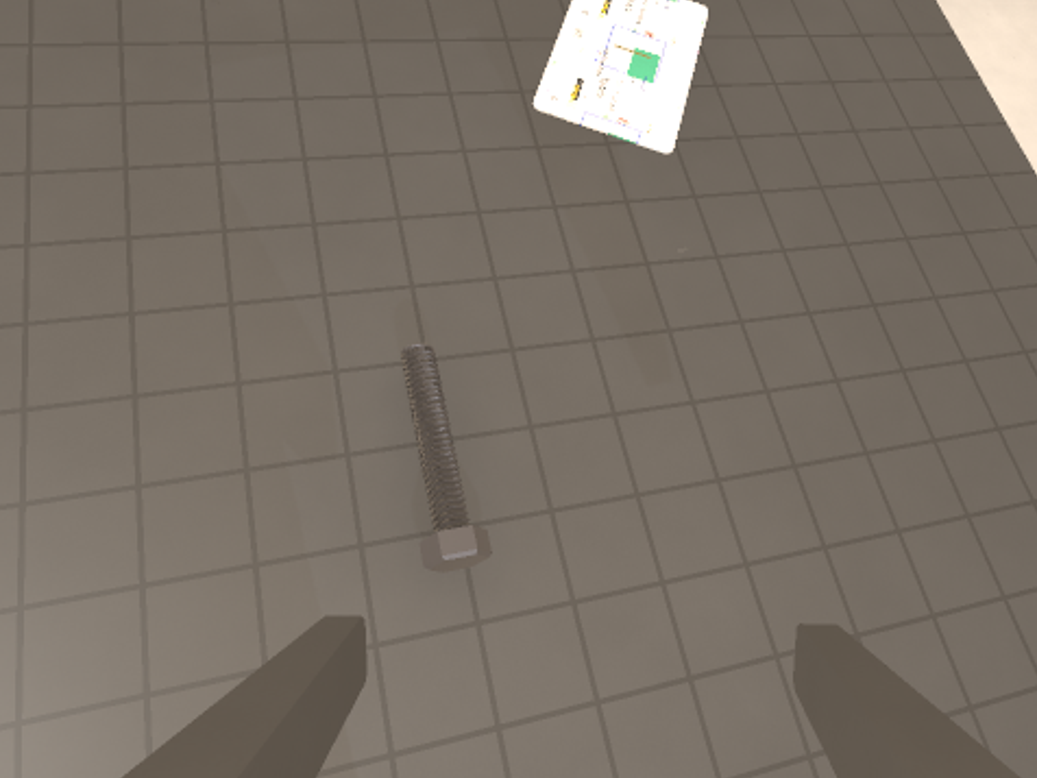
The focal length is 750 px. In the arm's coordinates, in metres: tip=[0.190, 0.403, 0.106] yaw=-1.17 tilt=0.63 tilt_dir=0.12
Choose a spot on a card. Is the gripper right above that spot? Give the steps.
Card: at (624, 59)
Spot straight below the gripper: (542, 674)
Offset right in the picture ≈ 0.023 m
Offset up in the picture ≈ 0.228 m
Picture right, in the arm's axes = (cos(yaw), sin(yaw)) = (cos(-1.17), sin(-1.17)) = (0.390, -0.921)
Picture up, in the arm's axes = (-sin(yaw), cos(yaw)) = (0.921, 0.390)
Move = offset right * picture right + offset up * picture up = 0.023 * (0.390, -0.921) + 0.228 * (0.921, 0.390) = (0.219, 0.068) m
Target = tip + move = (0.190, 0.403) + (0.219, 0.068) = (0.409, 0.471) m
Length of the move = sqrt(0.219^2 + 0.068^2) = 0.229 m
Lined up (within 0.02 m)? 0.229 >= 0.02, so no
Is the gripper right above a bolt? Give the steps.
Bolt: at (441, 469)
Spot straight below the gripper: (542, 674)
Offset right in the picture ≈ -0.031 m
Offset up in the picture ≈ 0.049 m
Picture right, in the arm's axes = (cos(yaw), sin(yaw)) = (cos(-1.17), sin(-1.17)) = (0.390, -0.921)
Picture up, in the arm's axes = (-sin(yaw), cos(yaw)) = (0.921, 0.390)
Move = offset right * picture right + offset up * picture up = -0.031 * (0.390, -0.921) + 0.049 * (0.921, 0.390) = (0.033, 0.048) m
Target = tip + move = (0.190, 0.403) + (0.033, 0.048) = (0.223, 0.451) m
Length of the move = sqrt(0.033^2 + 0.048^2) = 0.058 m
Lined up (within 0.02 m)? 0.058 >= 0.02, so no
